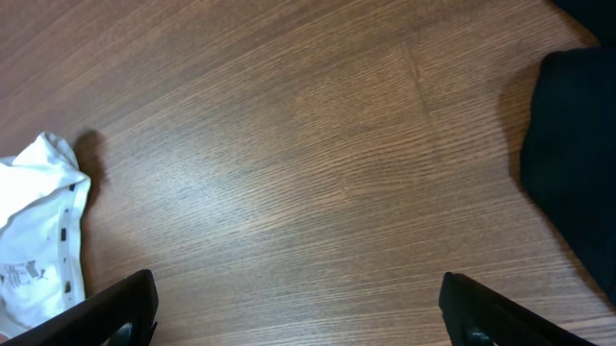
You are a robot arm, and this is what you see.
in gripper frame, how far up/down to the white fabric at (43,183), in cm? Down by 7.7 centimeters.
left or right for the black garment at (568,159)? Right.
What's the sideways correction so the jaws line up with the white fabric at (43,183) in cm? Left by 28.2 centimeters.
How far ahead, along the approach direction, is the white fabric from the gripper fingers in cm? 22.3 centimeters.
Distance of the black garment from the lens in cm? 19.4 centimeters.
